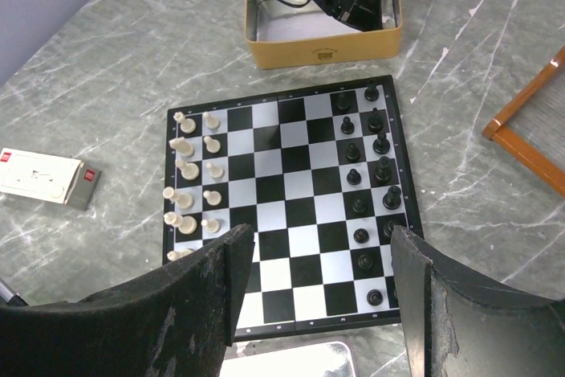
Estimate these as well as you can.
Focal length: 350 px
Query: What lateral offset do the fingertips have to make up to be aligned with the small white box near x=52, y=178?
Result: 32.3 cm to the left
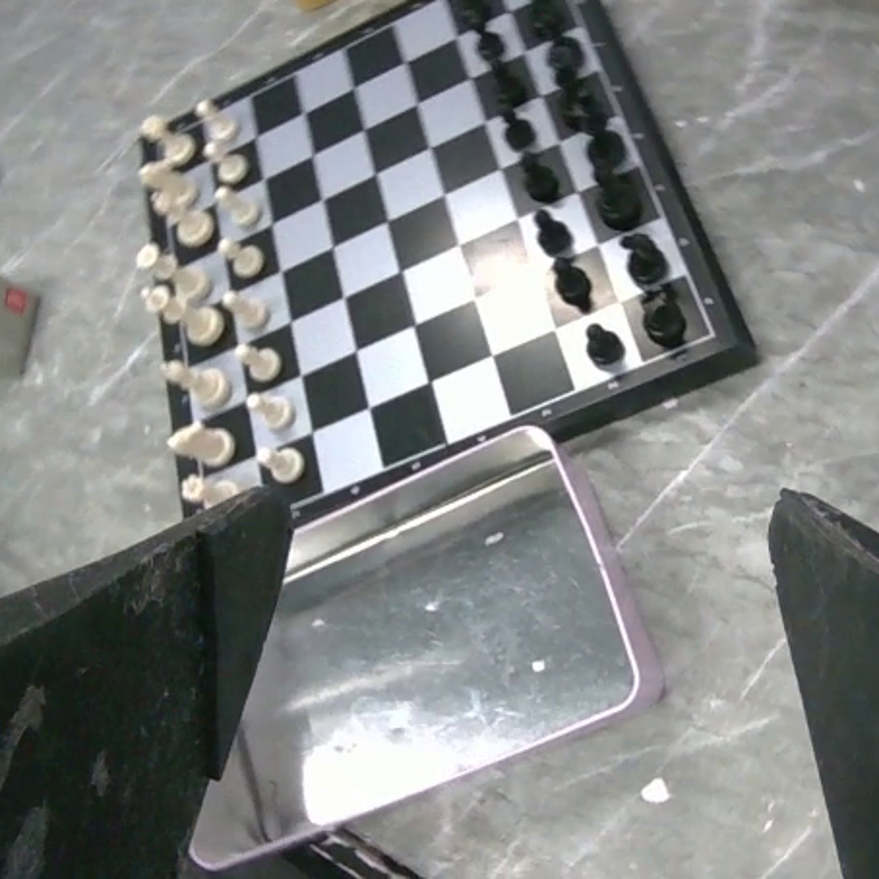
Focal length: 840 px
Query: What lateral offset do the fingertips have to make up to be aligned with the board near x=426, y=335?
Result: 5.8 cm to the left
